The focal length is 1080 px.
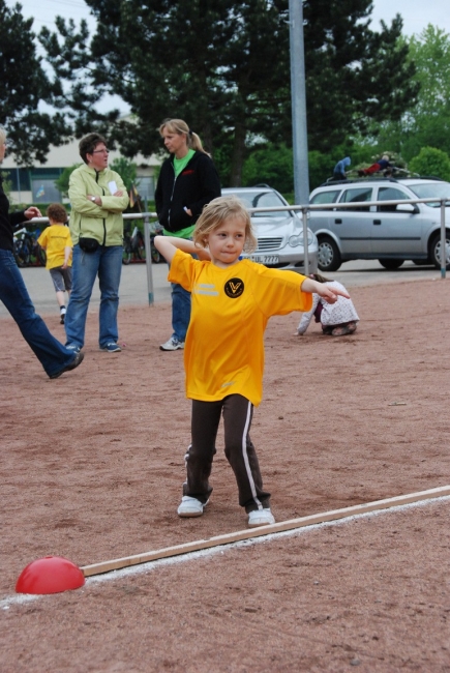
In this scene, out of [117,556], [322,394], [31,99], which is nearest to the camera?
[117,556]

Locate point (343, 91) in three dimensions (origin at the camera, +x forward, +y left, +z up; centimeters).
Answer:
(3856, -426, 876)

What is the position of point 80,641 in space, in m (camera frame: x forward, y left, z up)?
(3.28, 0.44, -0.93)

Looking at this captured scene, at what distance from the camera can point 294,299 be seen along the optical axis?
15.2 feet

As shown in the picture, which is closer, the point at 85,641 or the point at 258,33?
the point at 85,641

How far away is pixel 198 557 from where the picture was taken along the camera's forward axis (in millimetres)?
4031

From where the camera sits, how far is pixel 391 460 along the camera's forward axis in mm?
5535

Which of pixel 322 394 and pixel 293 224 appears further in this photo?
pixel 293 224

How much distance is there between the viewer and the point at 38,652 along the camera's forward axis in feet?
10.5

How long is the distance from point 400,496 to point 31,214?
15.4 feet

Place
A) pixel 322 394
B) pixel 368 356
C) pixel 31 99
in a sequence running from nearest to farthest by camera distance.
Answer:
1. pixel 322 394
2. pixel 368 356
3. pixel 31 99

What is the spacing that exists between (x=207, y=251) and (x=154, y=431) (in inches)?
77.1

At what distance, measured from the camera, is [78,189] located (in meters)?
9.93

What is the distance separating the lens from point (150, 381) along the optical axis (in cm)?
855

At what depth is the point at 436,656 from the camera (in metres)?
3.06

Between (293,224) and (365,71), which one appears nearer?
(293,224)

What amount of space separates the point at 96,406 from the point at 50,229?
21.2 feet

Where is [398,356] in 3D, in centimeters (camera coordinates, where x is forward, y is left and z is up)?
(932, -150, -17)

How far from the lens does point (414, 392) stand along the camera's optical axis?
7.46m

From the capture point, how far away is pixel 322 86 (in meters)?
36.2

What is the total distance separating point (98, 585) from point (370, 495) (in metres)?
1.58

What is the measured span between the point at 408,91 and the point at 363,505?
123 ft

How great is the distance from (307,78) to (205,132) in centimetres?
391
